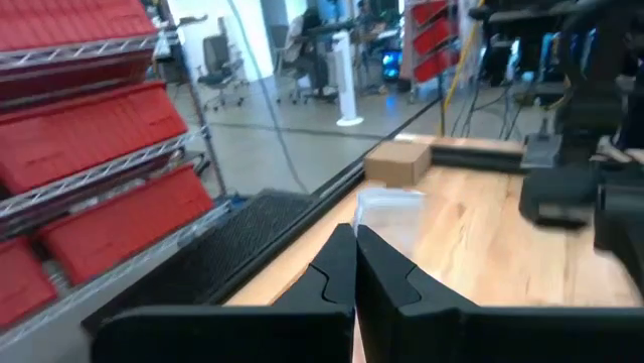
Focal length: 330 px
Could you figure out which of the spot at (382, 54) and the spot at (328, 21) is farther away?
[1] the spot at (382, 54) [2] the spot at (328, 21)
1
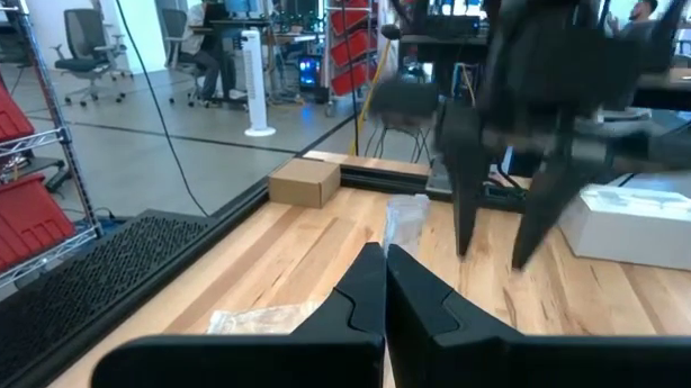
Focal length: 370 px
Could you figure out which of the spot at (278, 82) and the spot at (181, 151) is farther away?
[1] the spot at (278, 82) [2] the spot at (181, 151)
1
